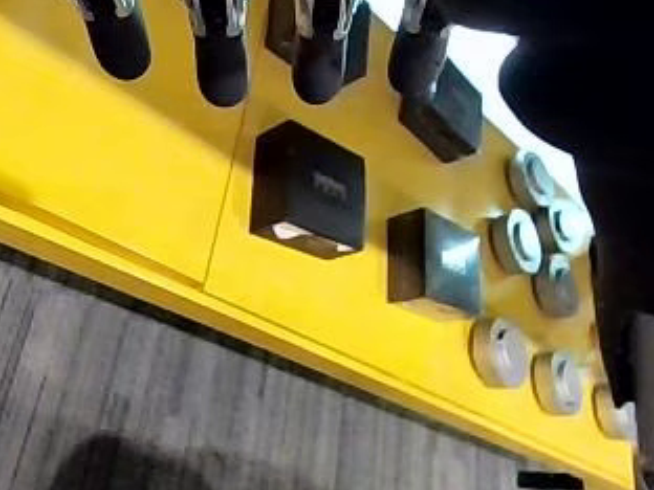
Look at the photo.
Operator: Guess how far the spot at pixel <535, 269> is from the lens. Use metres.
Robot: 0.882 metres
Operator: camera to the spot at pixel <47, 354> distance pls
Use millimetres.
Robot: 624 millimetres
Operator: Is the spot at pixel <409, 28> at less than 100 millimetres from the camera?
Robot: no
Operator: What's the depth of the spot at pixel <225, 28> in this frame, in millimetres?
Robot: 158 millimetres
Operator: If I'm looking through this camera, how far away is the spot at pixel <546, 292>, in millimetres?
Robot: 897 millimetres
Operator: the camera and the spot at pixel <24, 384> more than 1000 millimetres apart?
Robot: no
